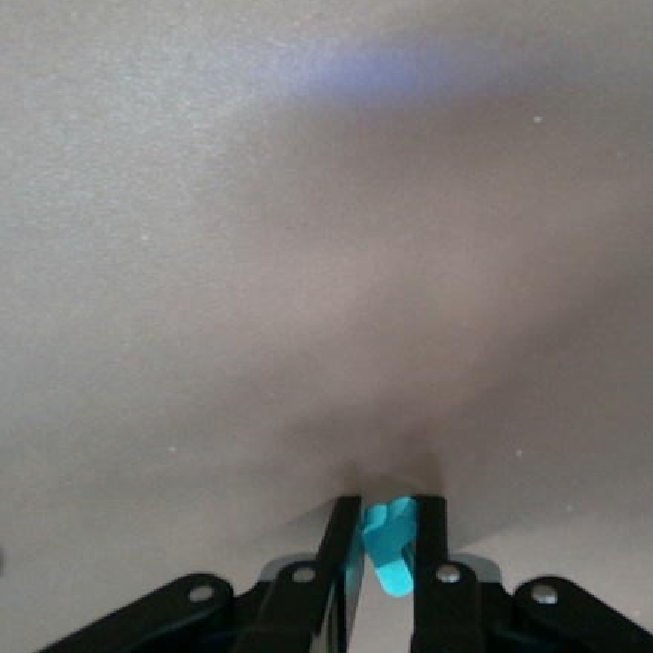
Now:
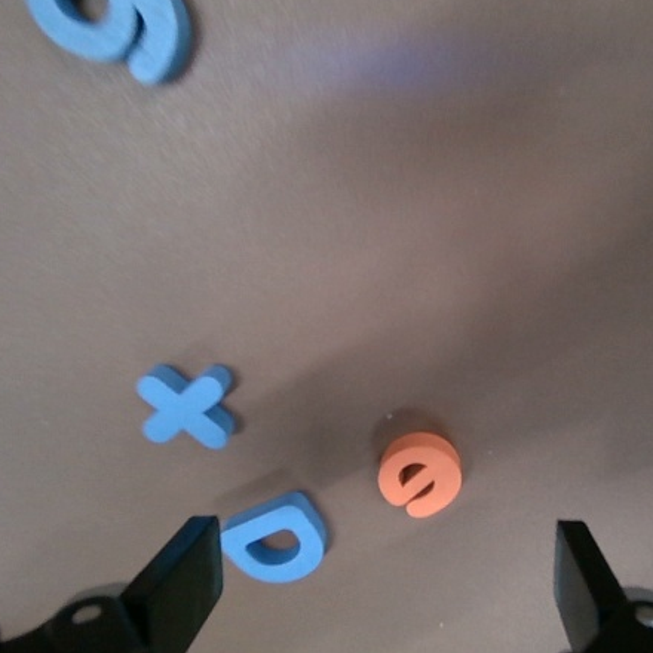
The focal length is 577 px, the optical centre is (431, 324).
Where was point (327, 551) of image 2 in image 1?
out of view
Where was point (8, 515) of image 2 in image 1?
out of view
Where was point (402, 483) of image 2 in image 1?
out of view
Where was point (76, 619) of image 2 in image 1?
on the gripper
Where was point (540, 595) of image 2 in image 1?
out of view
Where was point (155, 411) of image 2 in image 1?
out of view
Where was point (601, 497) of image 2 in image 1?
out of view
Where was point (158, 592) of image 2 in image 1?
on the gripper
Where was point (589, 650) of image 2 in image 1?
on the gripper
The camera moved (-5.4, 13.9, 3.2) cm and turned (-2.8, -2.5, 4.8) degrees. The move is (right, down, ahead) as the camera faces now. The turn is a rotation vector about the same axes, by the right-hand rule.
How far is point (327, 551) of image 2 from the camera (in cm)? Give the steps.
Same point in image 1: out of view, so can't triangulate
Estimated depth ≈ 20.1 cm
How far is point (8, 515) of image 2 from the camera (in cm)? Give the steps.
Same point in image 1: out of view, so can't triangulate
Estimated depth ≈ 19.3 cm
